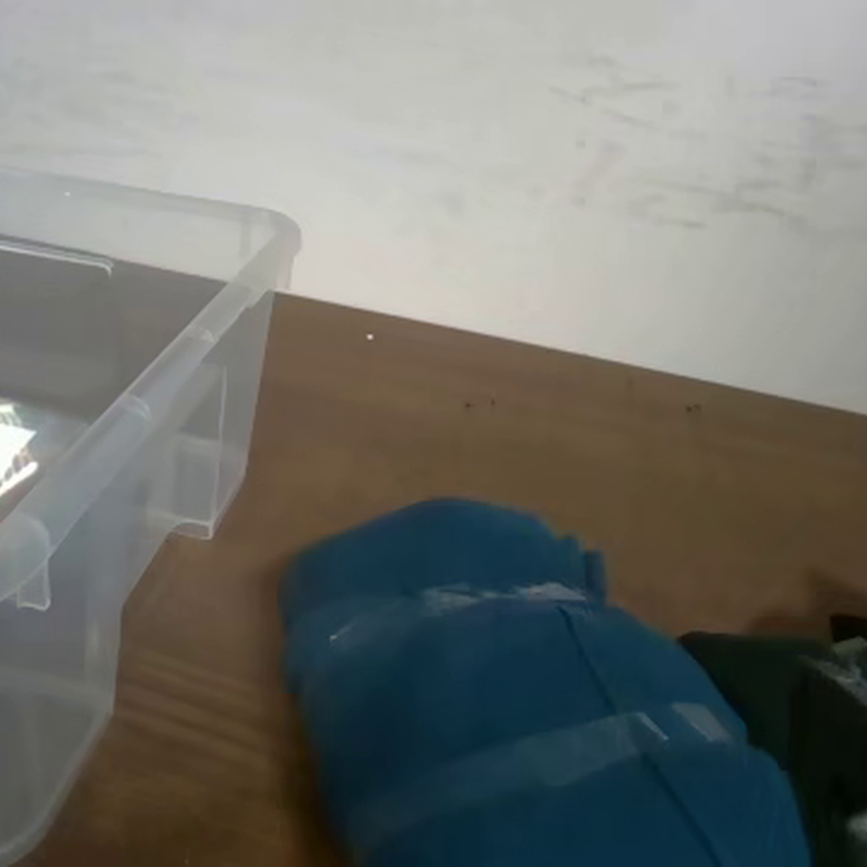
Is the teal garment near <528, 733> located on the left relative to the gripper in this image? no
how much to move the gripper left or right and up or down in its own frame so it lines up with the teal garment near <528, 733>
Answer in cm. right 5.2 centimetres / down 10.2 centimetres
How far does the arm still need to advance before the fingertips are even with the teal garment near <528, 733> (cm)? approx. 9.7 centimetres
